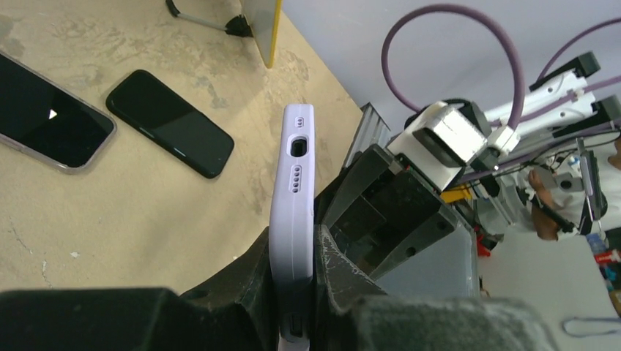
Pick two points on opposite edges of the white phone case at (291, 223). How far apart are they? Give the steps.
True span ≈ 1.2 cm
Opposite edges: (269, 223), (313, 223)
Span in the image = 313 - 269 = 44 px
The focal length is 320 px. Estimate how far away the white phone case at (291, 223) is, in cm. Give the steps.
Depth = focal length * true span / span in the image = 320 * 1.2 / 44 = 8.7 cm
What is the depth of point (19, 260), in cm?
25.2
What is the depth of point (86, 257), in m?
0.28
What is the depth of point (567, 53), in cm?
60.6
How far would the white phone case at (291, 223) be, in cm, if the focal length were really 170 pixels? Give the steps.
Depth = focal length * true span / span in the image = 170 * 1.2 / 44 = 4.6 cm
